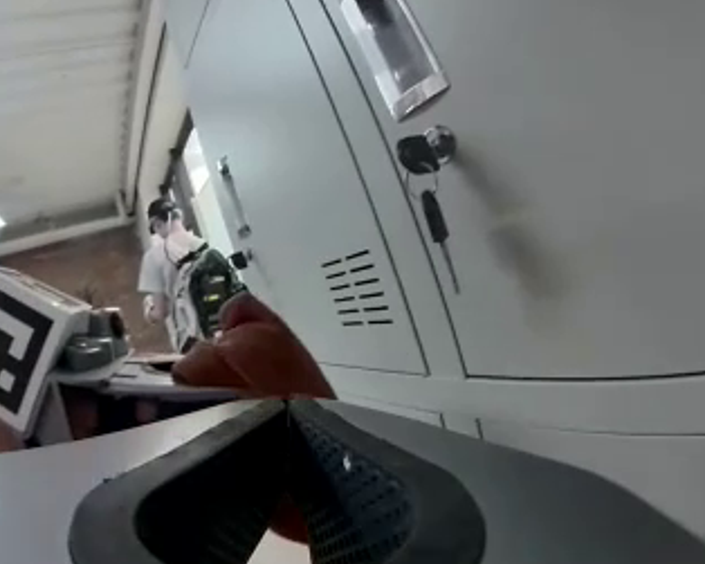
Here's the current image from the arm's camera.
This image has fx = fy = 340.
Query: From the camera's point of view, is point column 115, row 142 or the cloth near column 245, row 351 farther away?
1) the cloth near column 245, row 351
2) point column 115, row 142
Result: 2
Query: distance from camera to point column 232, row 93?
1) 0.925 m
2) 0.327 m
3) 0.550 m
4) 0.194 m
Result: 2
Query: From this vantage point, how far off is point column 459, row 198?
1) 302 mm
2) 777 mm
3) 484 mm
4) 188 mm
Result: 4
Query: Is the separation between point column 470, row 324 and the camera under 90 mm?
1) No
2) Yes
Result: 1
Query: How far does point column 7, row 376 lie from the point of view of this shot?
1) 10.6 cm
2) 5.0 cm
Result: 1
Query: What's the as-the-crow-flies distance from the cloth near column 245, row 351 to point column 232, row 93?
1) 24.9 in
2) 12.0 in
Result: 2
